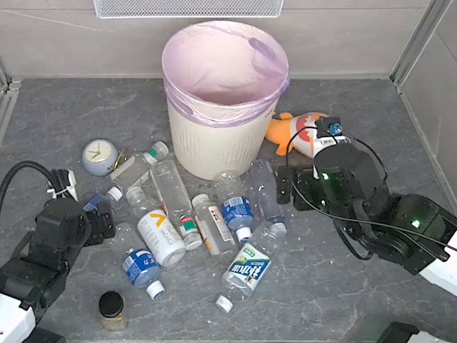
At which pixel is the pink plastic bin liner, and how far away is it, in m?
(217, 74), 1.015 m
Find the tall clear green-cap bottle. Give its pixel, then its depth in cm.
(166, 176), 101.0 cm
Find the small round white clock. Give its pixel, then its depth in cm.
(99, 154), 101.0 cm
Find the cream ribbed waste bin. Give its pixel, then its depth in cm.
(203, 150), 90.9 cm
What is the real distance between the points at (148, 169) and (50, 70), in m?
0.492
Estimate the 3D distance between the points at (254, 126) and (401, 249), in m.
0.385
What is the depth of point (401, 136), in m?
1.107
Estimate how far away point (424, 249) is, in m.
0.463
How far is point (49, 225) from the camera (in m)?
0.600
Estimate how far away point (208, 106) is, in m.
0.778
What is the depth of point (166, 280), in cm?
86.2
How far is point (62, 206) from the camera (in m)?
0.632
